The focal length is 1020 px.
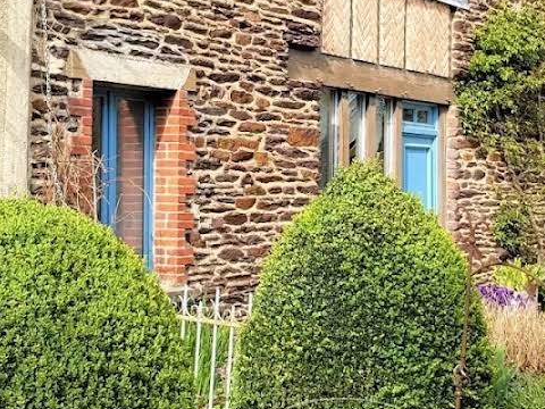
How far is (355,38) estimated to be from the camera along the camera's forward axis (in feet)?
34.1

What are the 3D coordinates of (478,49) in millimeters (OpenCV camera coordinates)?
(2502, -1880, 12249)

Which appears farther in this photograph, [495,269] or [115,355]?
[495,269]

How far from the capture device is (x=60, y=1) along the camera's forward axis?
740 cm

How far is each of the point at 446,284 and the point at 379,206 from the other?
527mm

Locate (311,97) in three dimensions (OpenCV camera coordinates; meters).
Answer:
(0.38, -1.02, 9.74)

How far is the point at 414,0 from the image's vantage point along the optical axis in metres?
11.2

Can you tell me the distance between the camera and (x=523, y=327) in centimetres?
823

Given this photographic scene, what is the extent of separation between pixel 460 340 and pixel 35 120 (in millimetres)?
3544

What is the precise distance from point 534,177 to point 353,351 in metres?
8.67

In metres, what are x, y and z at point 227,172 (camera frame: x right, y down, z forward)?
(-0.37, -0.28, 8.78)

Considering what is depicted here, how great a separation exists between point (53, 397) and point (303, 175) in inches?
243

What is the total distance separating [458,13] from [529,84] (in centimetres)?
130

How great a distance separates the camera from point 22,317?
360cm

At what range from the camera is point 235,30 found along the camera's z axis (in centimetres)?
881

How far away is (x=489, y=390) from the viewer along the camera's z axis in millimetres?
5827

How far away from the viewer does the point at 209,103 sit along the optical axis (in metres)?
8.59

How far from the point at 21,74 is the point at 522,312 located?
15.2 ft

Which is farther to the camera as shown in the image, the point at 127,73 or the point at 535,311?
the point at 535,311

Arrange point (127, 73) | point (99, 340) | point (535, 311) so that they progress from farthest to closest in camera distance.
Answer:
point (535, 311) → point (127, 73) → point (99, 340)

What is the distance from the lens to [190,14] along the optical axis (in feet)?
27.5

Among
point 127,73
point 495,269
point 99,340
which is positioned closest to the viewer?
point 99,340

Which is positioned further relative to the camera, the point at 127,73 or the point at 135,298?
the point at 127,73
